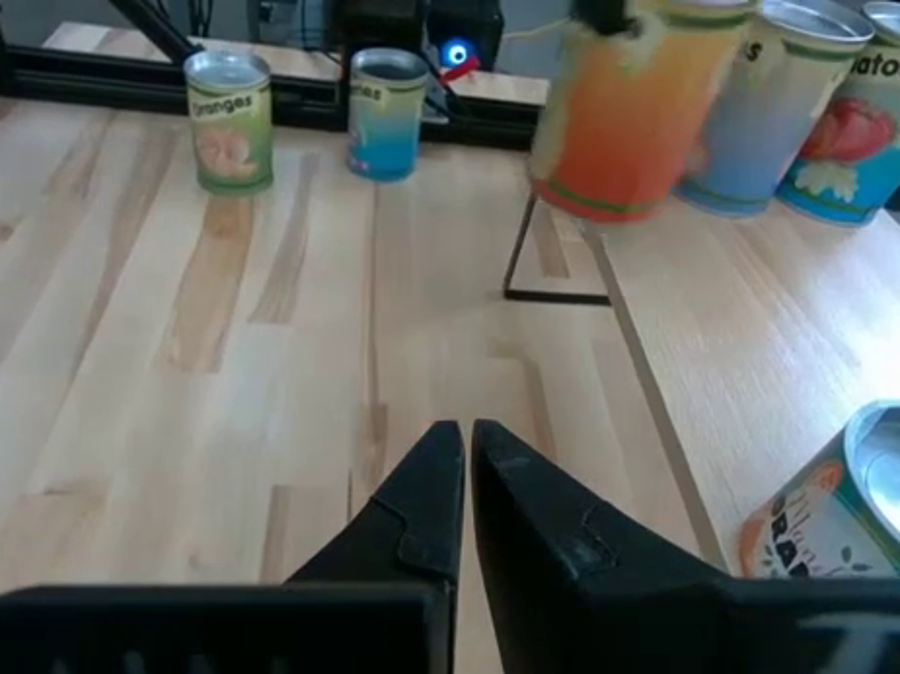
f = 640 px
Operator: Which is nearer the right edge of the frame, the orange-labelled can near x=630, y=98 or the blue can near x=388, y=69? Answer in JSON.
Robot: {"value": "the orange-labelled can"}
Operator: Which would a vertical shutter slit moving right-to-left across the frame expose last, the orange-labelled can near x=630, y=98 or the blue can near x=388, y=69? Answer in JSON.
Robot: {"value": "the blue can"}
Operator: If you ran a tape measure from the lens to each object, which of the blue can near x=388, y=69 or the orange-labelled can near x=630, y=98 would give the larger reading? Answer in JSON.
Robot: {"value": "the blue can"}
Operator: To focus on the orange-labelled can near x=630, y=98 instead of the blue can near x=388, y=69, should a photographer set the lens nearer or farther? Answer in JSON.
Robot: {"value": "nearer"}
